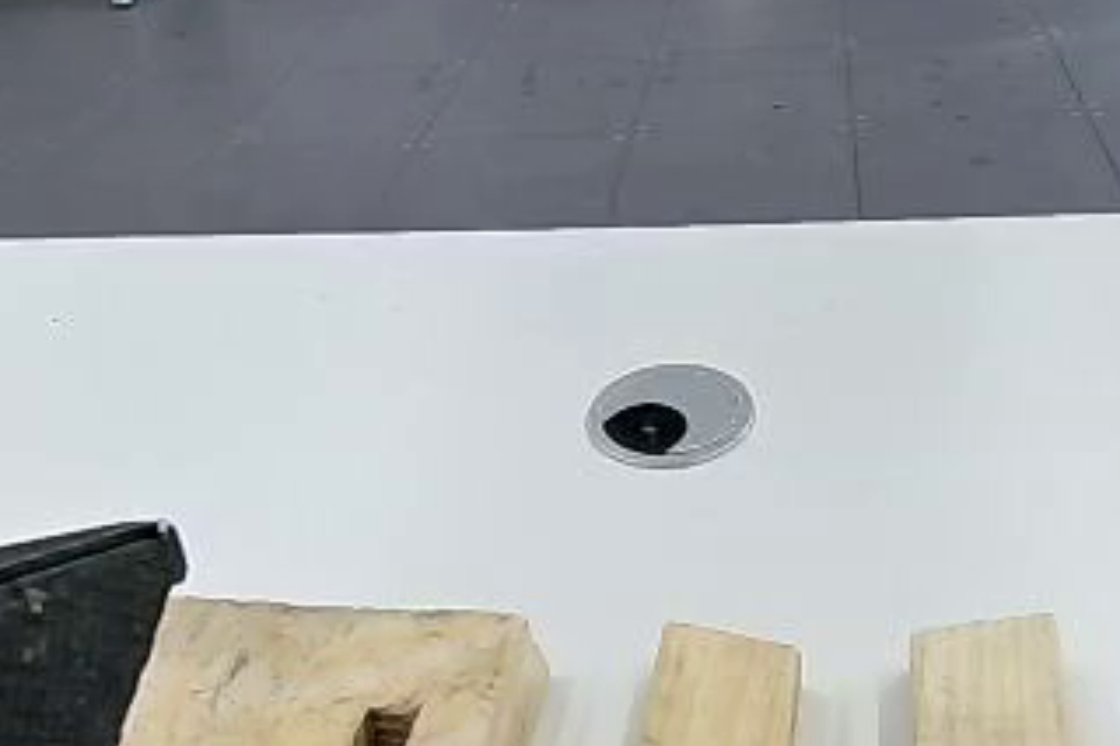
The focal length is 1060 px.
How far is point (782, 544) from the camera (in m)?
0.32
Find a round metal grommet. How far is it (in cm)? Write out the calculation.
Position in the image: (666, 415)
Endpoints: (589, 416), (754, 416)
Size in pixels = 754 - 589 = 165 px
Actual size ≈ 5.7 cm
Depth = focal length · actual size / size in pixels = 1060 · 5.7 / 165 = 36.6 cm
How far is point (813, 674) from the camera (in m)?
0.28
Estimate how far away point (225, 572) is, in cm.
32.7
